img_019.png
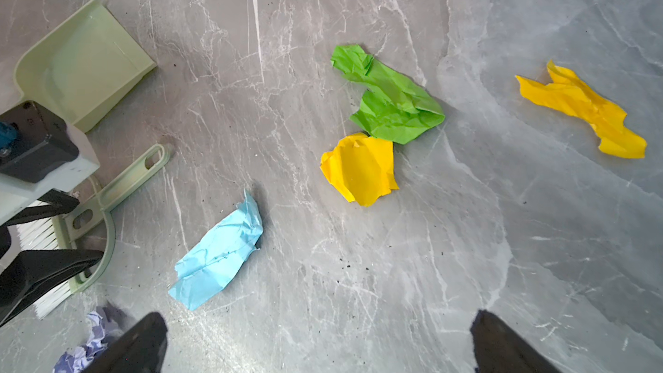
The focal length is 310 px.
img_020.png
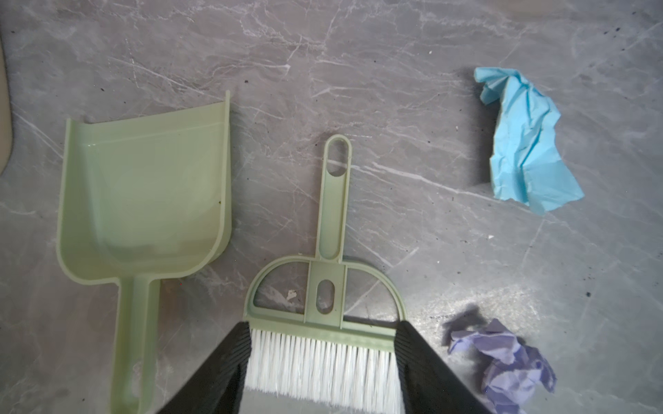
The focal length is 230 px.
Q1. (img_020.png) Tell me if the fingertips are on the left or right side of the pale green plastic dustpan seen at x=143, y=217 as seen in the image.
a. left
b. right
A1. b.

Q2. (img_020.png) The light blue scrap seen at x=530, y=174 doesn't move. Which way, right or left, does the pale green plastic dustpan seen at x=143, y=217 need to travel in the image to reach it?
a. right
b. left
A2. a.

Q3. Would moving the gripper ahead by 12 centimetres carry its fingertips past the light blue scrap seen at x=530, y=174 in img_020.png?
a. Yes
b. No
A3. a.

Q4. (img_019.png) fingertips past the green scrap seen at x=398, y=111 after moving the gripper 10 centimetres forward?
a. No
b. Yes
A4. a.

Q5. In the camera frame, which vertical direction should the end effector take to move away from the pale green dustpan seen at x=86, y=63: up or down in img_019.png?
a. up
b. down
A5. b.

